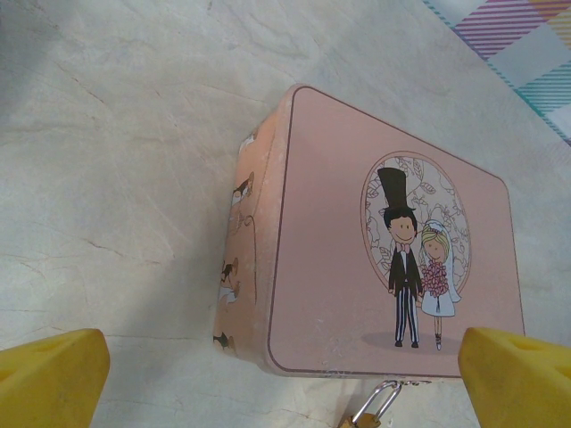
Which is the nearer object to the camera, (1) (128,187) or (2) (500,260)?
(1) (128,187)

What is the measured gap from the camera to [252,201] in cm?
23.2

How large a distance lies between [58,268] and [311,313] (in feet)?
0.506

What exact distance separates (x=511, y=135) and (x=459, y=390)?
1.305 ft

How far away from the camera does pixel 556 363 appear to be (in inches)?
2.77

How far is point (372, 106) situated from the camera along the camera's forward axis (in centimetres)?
39.0

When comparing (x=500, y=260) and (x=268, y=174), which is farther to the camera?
(x=500, y=260)

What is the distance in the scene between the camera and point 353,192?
227mm

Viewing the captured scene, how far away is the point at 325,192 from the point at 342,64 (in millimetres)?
227

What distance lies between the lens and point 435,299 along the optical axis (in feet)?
0.803

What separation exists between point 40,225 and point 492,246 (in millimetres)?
336

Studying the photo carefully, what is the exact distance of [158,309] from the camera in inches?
9.17

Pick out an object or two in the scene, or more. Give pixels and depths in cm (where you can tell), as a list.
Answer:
- padlock (370,411)
- tin (339,268): 20.8 cm

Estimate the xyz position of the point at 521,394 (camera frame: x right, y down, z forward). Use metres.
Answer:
(0.050, 0.037, 0.071)

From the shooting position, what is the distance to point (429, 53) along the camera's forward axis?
1.565 feet

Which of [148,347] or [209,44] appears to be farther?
[209,44]

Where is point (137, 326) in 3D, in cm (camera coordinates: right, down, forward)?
(-9.2, 7.2, 22.4)

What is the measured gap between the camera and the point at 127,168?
24.3 cm
